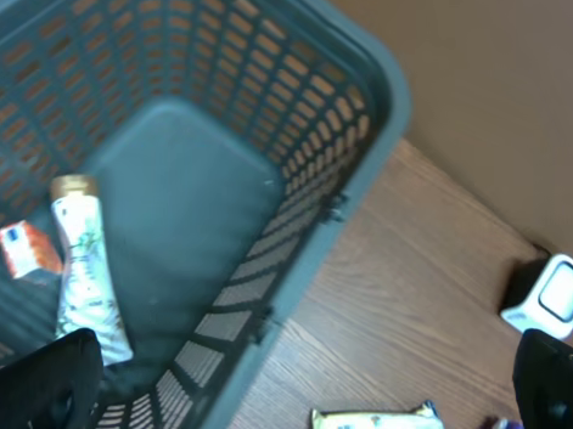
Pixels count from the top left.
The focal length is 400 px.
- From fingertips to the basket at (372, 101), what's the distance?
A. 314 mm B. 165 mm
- A
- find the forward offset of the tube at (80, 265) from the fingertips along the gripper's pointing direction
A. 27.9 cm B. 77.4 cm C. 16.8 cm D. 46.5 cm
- A
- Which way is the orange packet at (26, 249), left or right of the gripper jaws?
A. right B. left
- B
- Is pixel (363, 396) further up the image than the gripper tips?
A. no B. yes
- A
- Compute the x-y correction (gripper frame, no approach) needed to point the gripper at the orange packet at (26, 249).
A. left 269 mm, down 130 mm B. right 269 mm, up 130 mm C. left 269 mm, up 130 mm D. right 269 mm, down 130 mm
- A
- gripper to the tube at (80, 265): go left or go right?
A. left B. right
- A
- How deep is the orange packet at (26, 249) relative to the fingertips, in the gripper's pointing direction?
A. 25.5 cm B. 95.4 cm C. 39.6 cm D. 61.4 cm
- A
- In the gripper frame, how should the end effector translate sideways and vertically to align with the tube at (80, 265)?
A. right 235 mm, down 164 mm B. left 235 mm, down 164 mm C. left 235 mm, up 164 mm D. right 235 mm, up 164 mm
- B
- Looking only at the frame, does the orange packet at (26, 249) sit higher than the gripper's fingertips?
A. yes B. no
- A
